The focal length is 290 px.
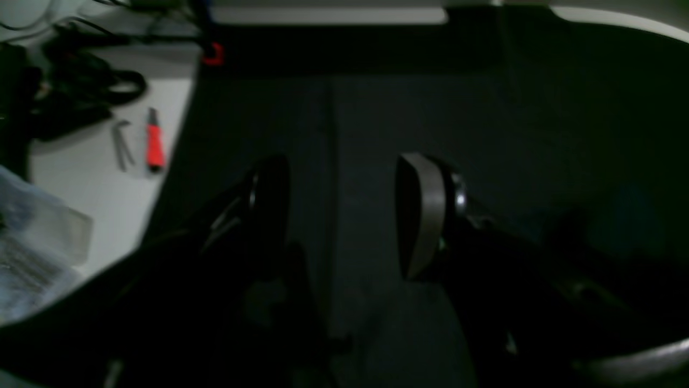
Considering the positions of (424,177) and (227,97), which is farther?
(227,97)

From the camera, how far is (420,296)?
0.294 m

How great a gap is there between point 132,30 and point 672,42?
3.129 ft

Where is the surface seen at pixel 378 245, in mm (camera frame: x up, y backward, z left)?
(-53, -323, -31)

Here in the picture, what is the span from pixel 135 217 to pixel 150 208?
0.76 inches

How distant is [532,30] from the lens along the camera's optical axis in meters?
0.529

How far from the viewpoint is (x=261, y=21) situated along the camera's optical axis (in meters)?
0.541

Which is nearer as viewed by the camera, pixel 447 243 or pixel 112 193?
pixel 447 243

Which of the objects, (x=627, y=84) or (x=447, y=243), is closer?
(x=447, y=243)

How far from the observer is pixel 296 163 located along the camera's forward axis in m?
0.385

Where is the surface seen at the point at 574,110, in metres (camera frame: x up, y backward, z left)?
(0.127, -0.427, -0.329)

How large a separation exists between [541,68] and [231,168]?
1.672 feet

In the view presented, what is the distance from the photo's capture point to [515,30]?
1.738 feet

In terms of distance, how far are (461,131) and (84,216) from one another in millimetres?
491

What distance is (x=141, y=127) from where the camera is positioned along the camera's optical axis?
42.5cm

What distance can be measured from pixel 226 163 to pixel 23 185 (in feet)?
0.615

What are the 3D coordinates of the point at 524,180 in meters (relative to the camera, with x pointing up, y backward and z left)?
(0.020, -0.364, -0.218)

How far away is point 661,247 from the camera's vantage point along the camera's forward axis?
12.50 inches

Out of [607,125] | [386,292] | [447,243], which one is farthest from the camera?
[607,125]

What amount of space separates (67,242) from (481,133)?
49.8 cm

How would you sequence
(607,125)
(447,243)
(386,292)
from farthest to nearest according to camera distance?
(607,125) → (386,292) → (447,243)

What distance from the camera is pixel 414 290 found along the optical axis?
11.73 inches

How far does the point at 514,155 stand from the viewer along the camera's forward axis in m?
0.385
